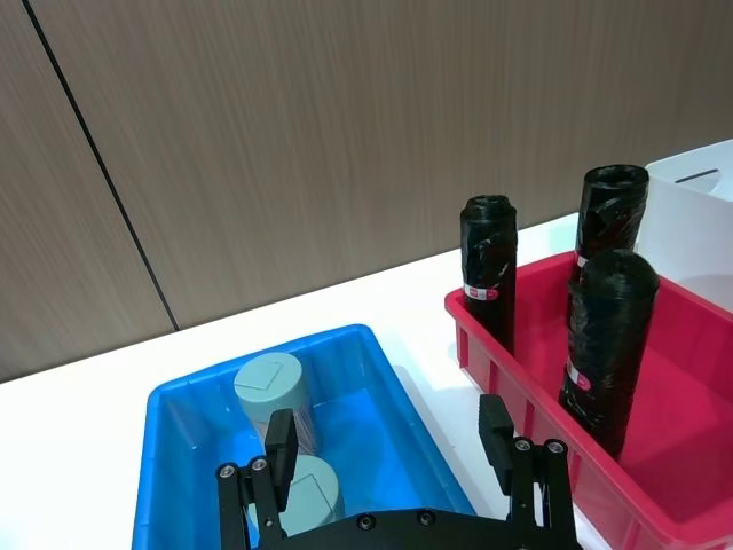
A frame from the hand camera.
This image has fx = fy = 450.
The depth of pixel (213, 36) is 40.2 cm.
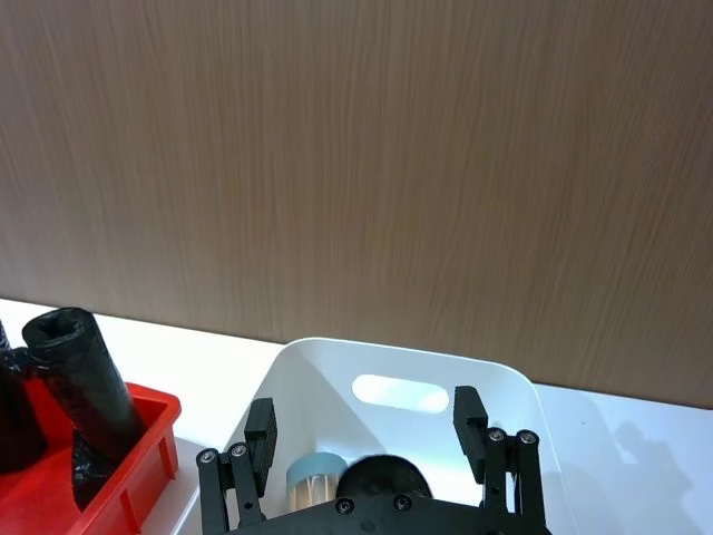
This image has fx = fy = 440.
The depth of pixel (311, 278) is 49.0 cm.
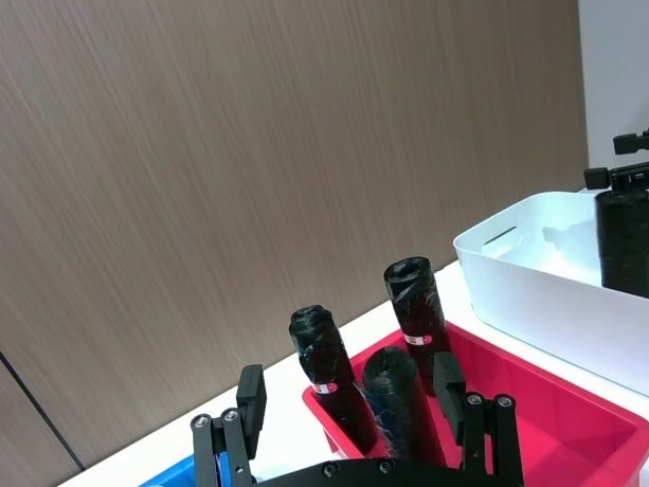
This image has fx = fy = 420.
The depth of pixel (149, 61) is 46.4 cm.
